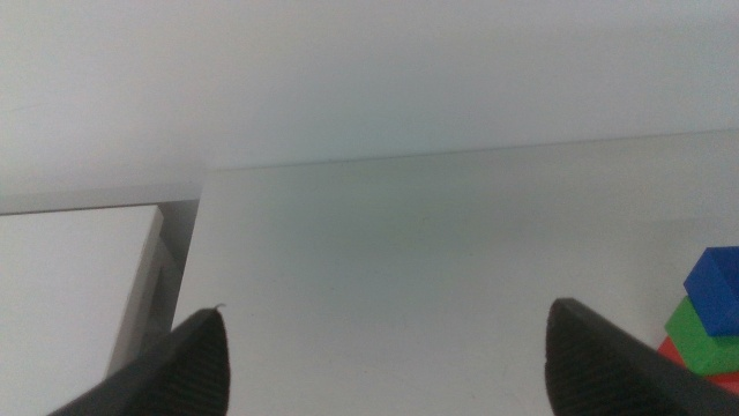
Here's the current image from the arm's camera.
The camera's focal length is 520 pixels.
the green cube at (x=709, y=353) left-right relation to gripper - Right.
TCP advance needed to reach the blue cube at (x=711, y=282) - 261 mm.
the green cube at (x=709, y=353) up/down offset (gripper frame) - 185 mm down.
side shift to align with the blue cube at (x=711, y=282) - 264 mm right.
